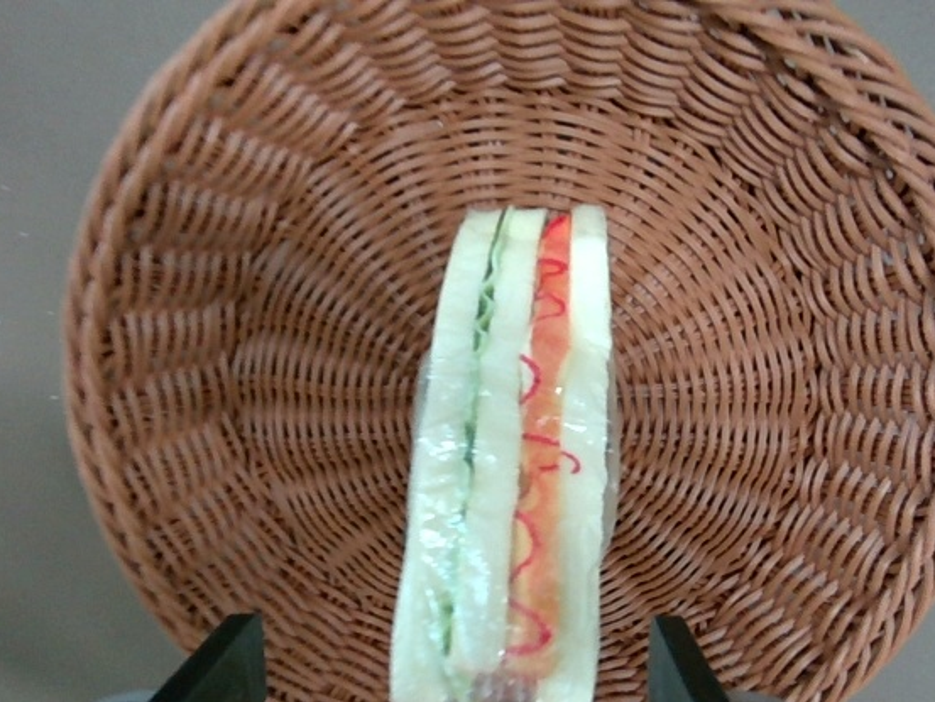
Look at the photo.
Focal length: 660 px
[request] teleop check: sideways distance from claw to the sandwich at (508, 491), in mm?
[reply] 12 millimetres to the right, approximately.
[request] Up-down offset from the TCP line to the basket at (168, 337), per the wrist camera, in mm?
[reply] 68 millimetres up relative to the gripper axis.
[request] How far is the sandwich at (508, 491) displaced vertically from the end effector's aim, in the end effector frame, in mm?
[reply] Target offset 34 millimetres up.
[request] Along the approach axis only, how far from the fingertips to the basket at (168, 337), in mm?
[reply] 77 millimetres in the pointing direction.
[request] Could you tell me how far to the left or right the basket at (168, 337) is from the fingers, in mm?
[reply] 107 millimetres to the left, roughly.
